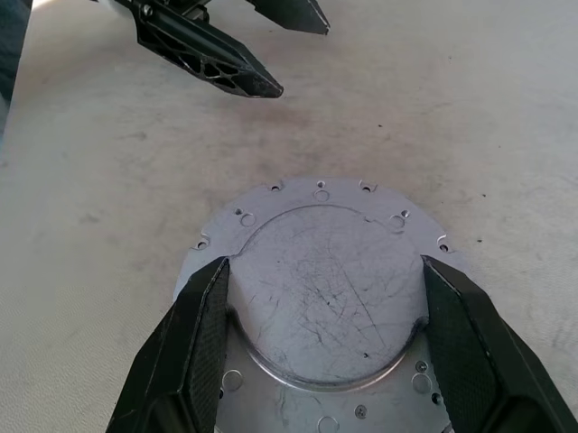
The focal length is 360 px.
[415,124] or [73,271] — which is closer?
[73,271]

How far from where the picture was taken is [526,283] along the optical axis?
0.125 metres

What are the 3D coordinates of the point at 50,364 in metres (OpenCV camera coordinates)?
(-0.078, 0.050, 0.117)

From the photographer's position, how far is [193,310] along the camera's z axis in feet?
0.250

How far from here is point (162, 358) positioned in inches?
2.61

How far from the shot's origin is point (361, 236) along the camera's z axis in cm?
10.8

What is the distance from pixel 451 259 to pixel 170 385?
3.22 inches

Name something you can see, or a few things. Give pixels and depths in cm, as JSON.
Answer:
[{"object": "grey lid", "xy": [321, 290], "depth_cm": 9.9}]

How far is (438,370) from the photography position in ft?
0.274

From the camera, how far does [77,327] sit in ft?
0.408

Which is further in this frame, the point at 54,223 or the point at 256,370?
the point at 54,223

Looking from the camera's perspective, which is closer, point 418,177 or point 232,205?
point 232,205

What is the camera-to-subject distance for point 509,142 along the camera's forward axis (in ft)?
0.549

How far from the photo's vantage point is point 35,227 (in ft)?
0.509

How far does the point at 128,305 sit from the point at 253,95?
10.3 cm

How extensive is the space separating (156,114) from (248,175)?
0.241 ft

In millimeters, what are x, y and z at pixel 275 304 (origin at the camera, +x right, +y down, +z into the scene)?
(-2, 24, 97)

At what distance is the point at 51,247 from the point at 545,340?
0.186 m
